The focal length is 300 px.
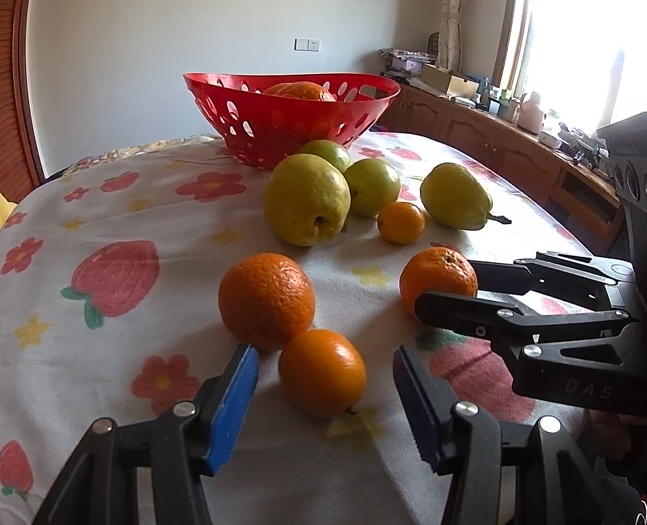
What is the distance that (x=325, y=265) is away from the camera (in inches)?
7.73

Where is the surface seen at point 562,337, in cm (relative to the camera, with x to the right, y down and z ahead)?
(9.7, 2.9, 8.9)

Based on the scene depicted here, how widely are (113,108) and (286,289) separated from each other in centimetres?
209.1

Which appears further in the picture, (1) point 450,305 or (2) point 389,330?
(2) point 389,330

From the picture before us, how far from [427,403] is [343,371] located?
0.04m

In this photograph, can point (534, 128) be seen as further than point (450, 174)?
Yes

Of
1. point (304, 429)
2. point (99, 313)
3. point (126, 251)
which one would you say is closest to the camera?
point (304, 429)

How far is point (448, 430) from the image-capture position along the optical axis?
0.212 ft

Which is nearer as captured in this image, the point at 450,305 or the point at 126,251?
the point at 450,305

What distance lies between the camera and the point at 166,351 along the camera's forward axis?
133 mm

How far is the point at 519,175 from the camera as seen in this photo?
1131 millimetres

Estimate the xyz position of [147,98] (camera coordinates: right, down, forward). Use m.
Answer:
(-1.124, -1.062, 1.445)

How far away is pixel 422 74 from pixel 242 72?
1168 millimetres

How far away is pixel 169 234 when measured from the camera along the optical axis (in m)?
0.21

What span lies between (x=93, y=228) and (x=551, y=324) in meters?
0.32

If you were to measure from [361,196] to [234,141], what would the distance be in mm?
147

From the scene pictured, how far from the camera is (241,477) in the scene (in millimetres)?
93

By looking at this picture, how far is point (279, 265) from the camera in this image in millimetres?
129

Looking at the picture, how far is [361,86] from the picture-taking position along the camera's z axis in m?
0.36

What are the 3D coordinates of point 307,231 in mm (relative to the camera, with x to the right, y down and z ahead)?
(-10, -19, 181)

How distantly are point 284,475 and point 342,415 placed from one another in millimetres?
38

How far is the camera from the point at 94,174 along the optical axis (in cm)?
28.5

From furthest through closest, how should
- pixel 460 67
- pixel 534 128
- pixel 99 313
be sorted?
pixel 460 67, pixel 534 128, pixel 99 313
